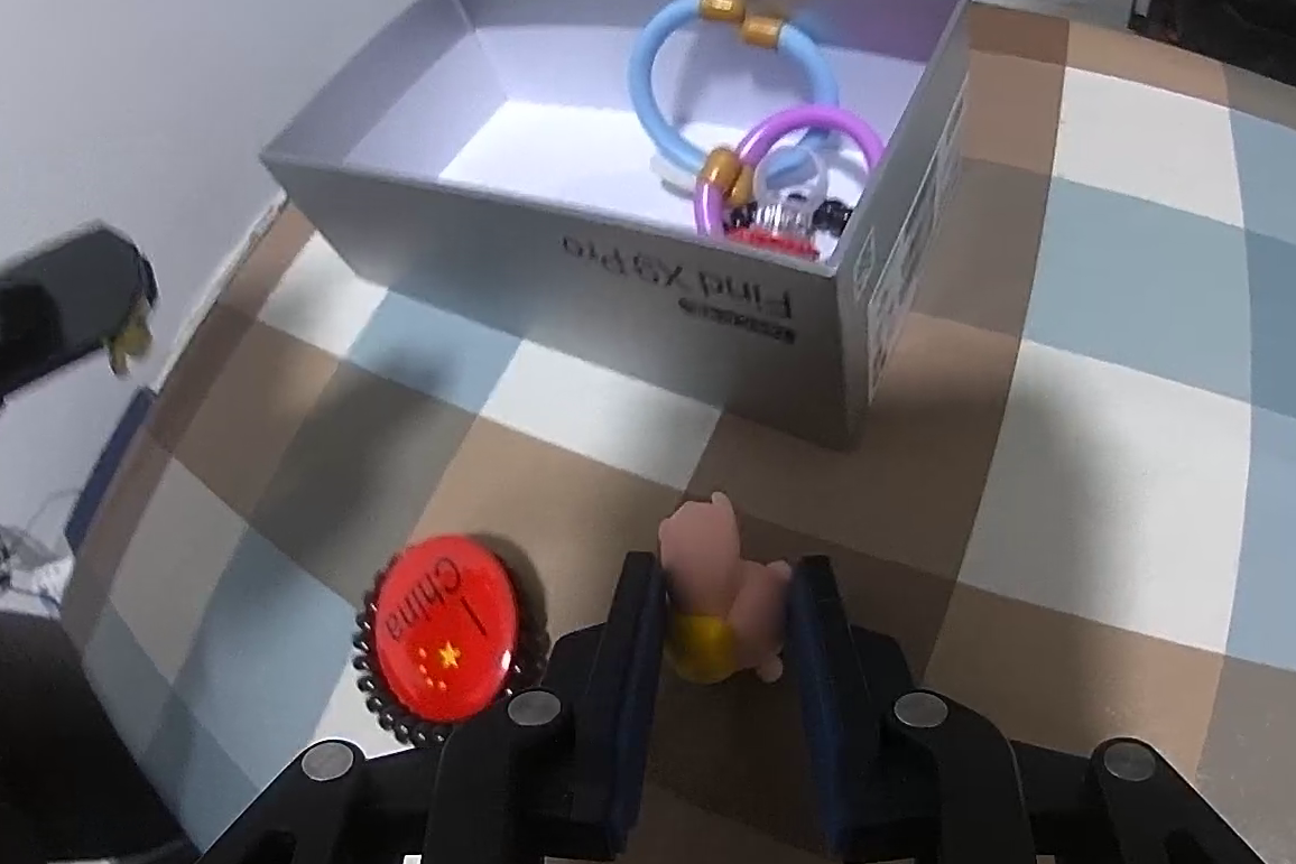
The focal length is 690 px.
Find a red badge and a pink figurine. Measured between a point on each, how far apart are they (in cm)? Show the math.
Red badge: pixel (445, 611), depth ~ 13.6 cm
Pink figurine: pixel (725, 622), depth ~ 11.4 cm
Difference across the image ~ 6.1 cm
Depth difference = 13.6 - 11.4 = 2.2 cm
Total distance = sqrt(difference across the image**2 + depth difference**2) = sqrt(6.1**2 + 2.2**2) = 6.5 cm
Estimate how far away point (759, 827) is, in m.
0.116
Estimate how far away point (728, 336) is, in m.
0.131
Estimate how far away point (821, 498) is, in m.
0.149
